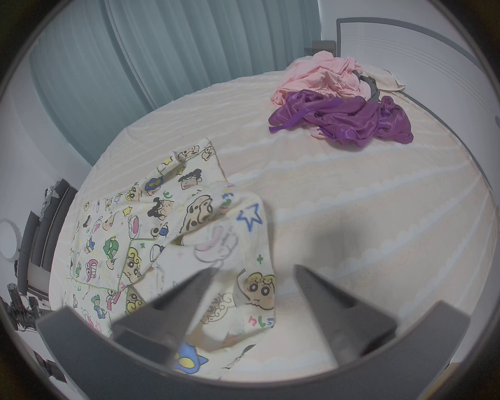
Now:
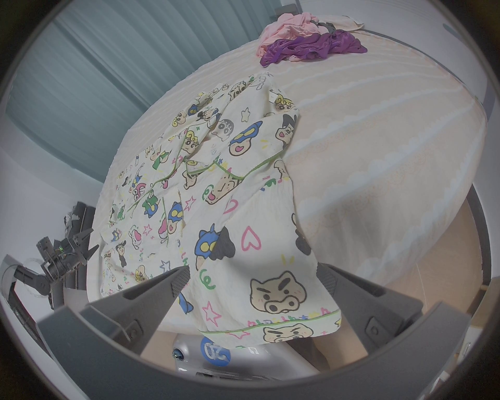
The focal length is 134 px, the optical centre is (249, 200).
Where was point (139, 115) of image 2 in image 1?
[140, 114]
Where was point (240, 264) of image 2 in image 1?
out of view
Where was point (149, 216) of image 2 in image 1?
[97, 314]
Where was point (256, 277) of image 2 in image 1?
out of view
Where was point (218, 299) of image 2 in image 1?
out of view
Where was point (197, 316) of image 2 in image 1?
out of view
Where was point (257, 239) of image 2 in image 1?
out of view
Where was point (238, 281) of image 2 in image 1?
out of view
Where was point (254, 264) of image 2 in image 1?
out of view
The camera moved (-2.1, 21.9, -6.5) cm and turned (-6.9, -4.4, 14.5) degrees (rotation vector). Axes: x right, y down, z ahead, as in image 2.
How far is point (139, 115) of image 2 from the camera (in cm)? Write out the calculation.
Same point in image 1: (140, 114)
Lens distortion: too large to triangulate
Depth ≈ 107.6 cm
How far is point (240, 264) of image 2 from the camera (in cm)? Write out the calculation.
Same point in image 1: out of view, so can't triangulate
Depth ≈ 11.6 cm
